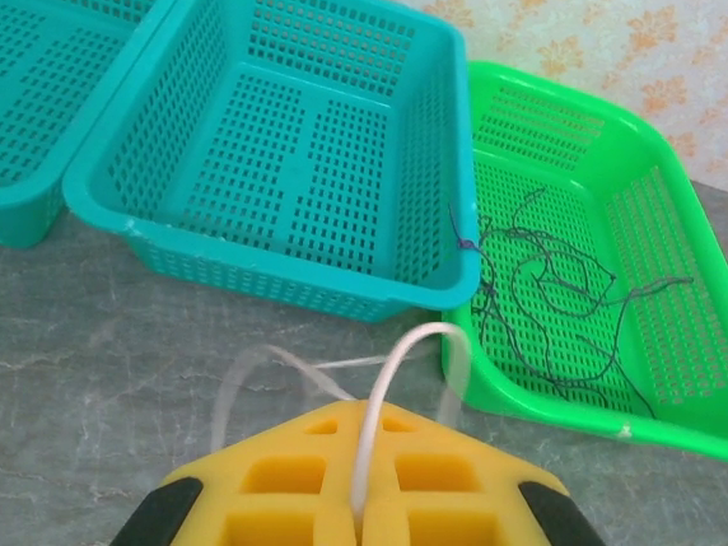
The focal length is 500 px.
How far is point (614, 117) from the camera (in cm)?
54.6
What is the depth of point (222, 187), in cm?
44.3
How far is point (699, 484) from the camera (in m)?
0.416
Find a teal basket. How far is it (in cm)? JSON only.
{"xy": [278, 157], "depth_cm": 48.1}
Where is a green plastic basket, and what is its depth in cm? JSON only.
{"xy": [592, 215], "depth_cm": 57.2}
